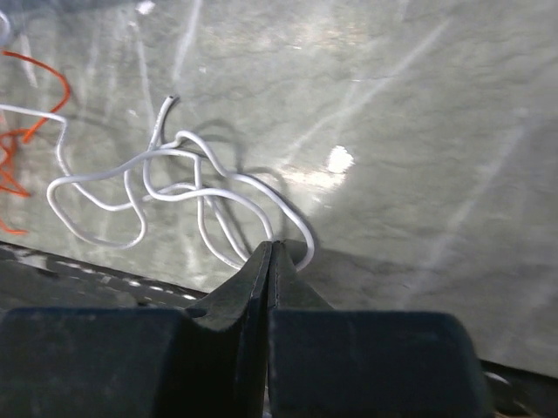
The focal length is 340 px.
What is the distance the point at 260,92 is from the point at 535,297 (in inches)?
4.87

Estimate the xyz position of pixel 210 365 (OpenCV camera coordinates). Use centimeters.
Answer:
(-1.1, 2.2, 4.7)

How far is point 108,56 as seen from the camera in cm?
16.0

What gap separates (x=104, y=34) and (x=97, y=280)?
14.0cm

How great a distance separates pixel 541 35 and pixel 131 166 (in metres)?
0.17

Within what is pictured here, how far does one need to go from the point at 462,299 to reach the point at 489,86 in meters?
0.07

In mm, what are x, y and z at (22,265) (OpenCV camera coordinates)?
(-187, 41, 240)

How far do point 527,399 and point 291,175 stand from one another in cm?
12.2

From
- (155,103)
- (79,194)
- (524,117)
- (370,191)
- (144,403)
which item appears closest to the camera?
(144,403)

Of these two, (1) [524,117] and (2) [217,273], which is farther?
(2) [217,273]

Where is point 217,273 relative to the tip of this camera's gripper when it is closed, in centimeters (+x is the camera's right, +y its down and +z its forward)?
(-2.9, 1.4, 2.0)

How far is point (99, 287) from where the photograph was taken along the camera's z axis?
211 millimetres

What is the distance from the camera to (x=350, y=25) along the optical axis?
0.12m

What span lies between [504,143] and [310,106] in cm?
6.6

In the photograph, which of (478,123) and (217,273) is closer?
(478,123)

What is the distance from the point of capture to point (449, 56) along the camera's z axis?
10.7 centimetres

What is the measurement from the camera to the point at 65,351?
0.102 feet

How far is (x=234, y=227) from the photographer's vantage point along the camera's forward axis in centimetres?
15.8

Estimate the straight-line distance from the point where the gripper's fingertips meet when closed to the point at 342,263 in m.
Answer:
0.03

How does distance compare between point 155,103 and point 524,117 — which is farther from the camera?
point 155,103

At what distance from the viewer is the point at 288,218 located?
14.6cm

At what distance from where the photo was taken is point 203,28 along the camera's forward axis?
5.40 inches

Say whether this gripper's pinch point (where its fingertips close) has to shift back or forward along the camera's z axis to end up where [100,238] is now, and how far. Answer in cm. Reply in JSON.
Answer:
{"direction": "forward", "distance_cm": 5.0}

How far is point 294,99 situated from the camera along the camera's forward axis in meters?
0.13

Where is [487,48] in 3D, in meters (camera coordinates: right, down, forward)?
(0.061, -0.048, 0.102)

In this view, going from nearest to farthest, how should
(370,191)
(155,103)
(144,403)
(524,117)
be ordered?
(144,403), (524,117), (370,191), (155,103)

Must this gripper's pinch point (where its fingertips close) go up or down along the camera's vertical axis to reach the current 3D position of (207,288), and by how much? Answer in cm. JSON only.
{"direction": "down", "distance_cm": 2.3}
